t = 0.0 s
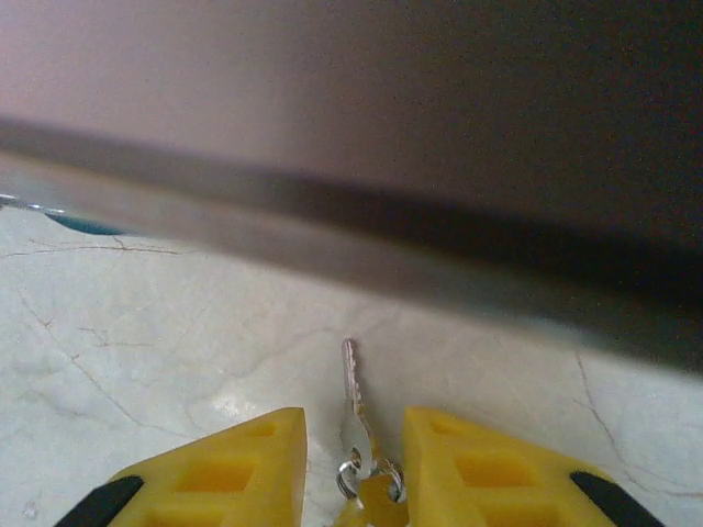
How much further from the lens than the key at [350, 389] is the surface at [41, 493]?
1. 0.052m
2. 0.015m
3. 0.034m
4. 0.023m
3. 0.034m

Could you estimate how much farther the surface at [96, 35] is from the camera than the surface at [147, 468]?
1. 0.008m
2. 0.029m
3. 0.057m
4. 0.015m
3. 0.057m

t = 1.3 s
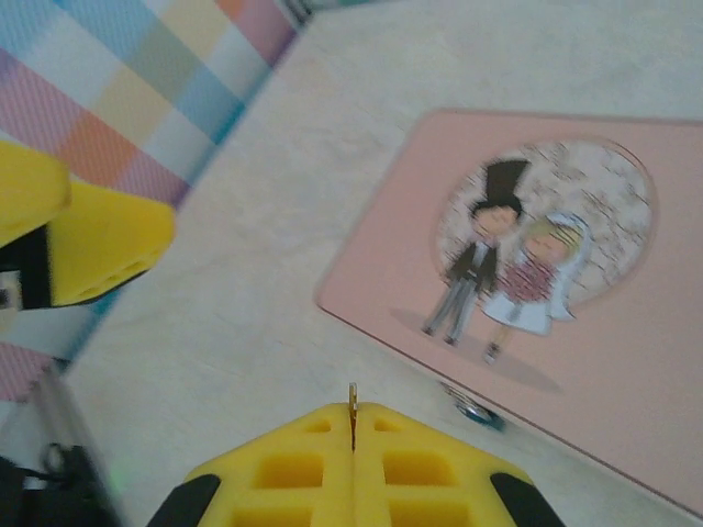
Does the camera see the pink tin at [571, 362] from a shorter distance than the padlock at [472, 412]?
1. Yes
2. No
1. Yes

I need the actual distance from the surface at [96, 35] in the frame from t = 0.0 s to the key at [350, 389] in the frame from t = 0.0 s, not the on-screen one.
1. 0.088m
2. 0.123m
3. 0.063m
2. 0.123m

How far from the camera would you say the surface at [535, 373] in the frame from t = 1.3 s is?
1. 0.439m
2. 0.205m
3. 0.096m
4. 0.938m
2. 0.205m

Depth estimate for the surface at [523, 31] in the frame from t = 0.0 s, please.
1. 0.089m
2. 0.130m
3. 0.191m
1. 0.089m

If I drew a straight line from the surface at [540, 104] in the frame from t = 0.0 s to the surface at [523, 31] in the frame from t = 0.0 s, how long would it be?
0.016m

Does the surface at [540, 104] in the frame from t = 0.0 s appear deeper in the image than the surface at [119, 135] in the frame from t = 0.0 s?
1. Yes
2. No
2. No

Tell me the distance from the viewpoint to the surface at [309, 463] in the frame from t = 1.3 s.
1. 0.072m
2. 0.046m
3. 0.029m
1. 0.072m

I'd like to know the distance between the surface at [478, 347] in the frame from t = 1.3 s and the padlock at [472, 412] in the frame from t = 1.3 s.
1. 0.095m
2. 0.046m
2. 0.046m

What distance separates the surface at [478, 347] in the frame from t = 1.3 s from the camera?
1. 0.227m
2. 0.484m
1. 0.227m

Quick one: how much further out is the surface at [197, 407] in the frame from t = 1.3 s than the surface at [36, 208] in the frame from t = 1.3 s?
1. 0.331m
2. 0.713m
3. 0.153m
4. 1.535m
1. 0.331m

